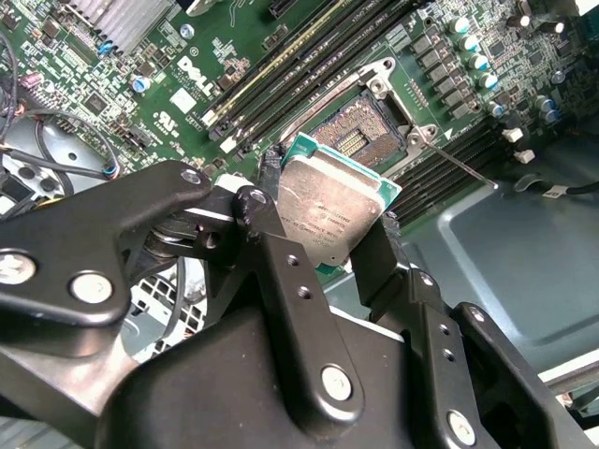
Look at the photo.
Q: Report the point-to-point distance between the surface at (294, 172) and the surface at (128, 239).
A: Approx. 7.2 centimetres.
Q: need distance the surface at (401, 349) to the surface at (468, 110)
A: Approx. 20.8 centimetres.
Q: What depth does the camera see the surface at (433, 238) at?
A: Approx. 27.8 centimetres.
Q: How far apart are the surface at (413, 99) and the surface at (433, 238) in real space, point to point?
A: Approx. 10.3 centimetres.
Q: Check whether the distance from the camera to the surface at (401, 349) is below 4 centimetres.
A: No.
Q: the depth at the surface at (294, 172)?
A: Approx. 14.0 centimetres.
